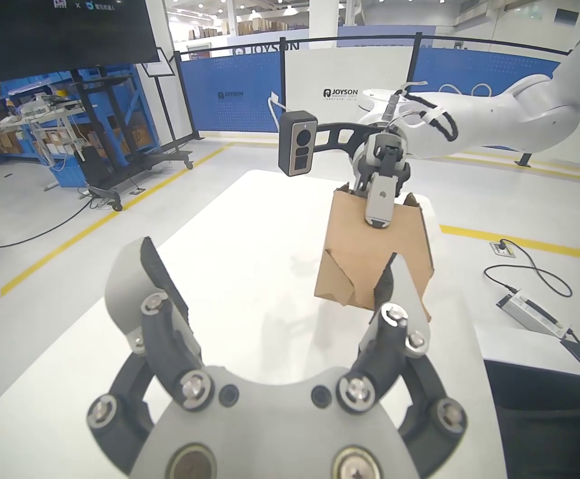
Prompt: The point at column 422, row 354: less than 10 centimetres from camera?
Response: yes

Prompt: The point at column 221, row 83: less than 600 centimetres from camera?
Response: yes

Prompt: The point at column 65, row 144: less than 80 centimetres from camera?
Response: no

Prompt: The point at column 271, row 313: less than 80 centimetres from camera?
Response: yes

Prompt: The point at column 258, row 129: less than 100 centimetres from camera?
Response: no

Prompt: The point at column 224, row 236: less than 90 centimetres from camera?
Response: yes

